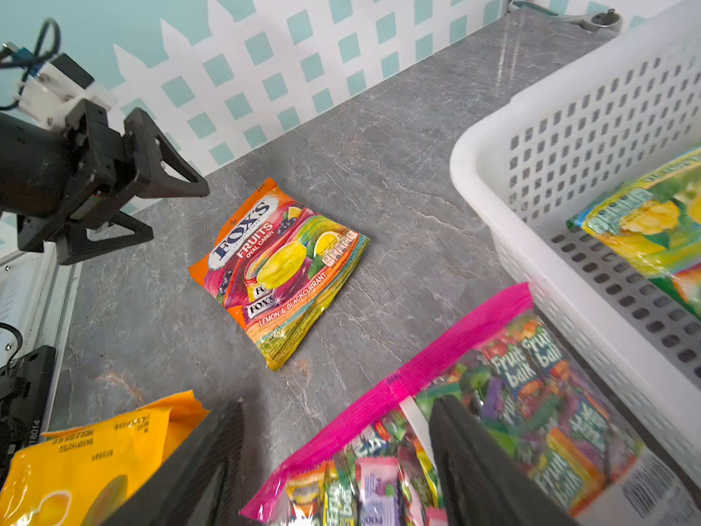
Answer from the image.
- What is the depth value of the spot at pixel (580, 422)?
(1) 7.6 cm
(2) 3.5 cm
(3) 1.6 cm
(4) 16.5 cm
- 4
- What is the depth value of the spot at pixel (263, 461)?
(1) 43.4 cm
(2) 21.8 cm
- 2
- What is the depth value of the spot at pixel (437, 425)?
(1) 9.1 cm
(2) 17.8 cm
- 1
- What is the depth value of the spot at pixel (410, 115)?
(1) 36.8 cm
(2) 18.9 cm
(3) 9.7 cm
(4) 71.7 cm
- 1
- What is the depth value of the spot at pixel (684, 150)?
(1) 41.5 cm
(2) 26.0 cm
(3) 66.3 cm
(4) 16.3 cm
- 2
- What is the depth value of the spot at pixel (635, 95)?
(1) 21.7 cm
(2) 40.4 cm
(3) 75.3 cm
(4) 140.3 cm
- 1
